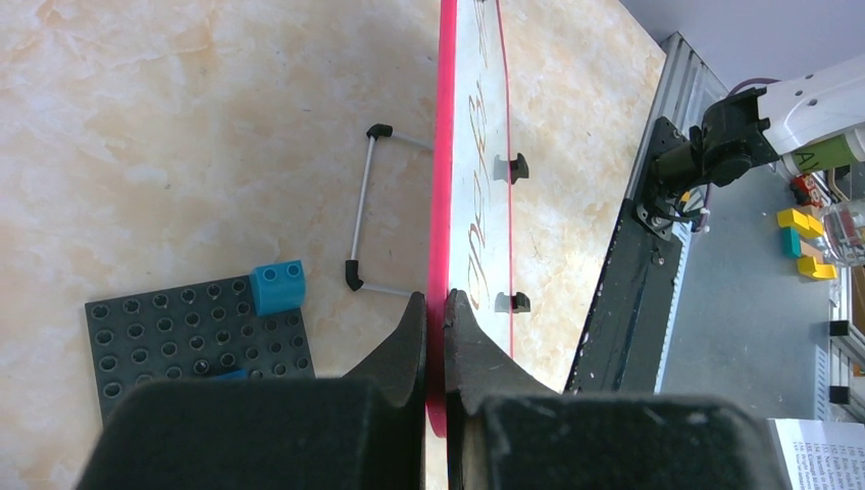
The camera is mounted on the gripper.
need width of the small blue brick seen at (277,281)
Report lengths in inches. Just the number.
1.4
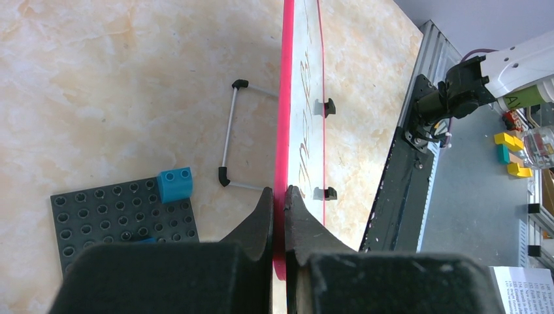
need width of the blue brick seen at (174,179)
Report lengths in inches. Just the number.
1.3
